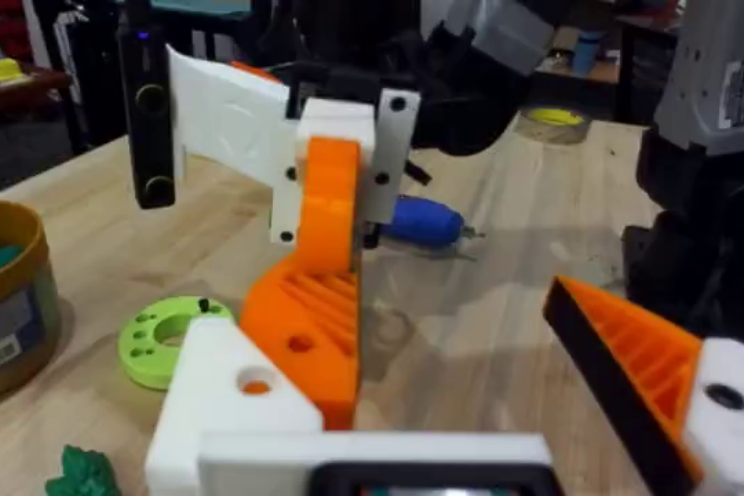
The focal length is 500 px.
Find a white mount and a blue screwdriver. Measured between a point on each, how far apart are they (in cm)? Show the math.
White mount: pixel (233, 393), depth ≈ 12.7 cm
Blue screwdriver: pixel (426, 221), depth ≈ 50.0 cm
Difference in the image plane ≈ 14.6 cm
Depth difference = 50.0 − 12.7 = 37.3 cm
Straight-line distance = √(difference in the image plane² + depth difference²) = √(14.6² + 37.3²) = 40.1 cm
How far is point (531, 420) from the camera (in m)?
0.34
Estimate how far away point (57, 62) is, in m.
2.49
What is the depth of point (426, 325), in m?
0.42
